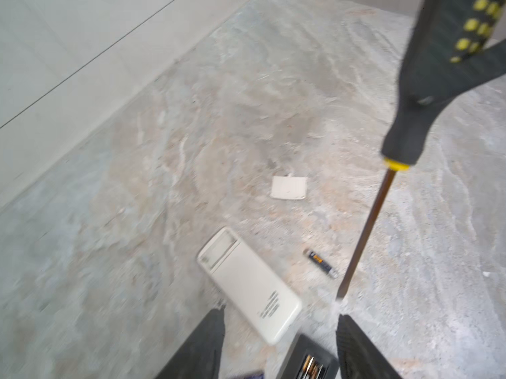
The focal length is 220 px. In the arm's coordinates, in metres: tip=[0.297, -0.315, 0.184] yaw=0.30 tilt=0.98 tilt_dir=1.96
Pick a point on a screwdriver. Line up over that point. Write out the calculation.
Screwdriver: at (448, 65)
Where the gripper would land: (298, 323)
Offset right in the image ≈ 0.071 m
Offset up in the image ≈ 0.078 m
Image right, in the arm's axes = (cos(yaw), sin(yaw)) = (cos(0.30), sin(0.30)) = (0.955, 0.296)
Image up, in the arm's axes = (-sin(yaw), cos(yaw)) = (-0.296, 0.955)
Move = offset right × image right + offset up × image up = 0.071 × (0.955, 0.296) + 0.078 × (-0.296, 0.955) = (0.045, 0.096) m
Goal = tip + move = (0.297, -0.315) + (0.045, 0.096) = (0.342, -0.219) m
Length of the move = √(0.045² + 0.096²) = 0.106 m
Lined up before moving (within 0.02 m)? 0.106 ≥ 0.02, so no
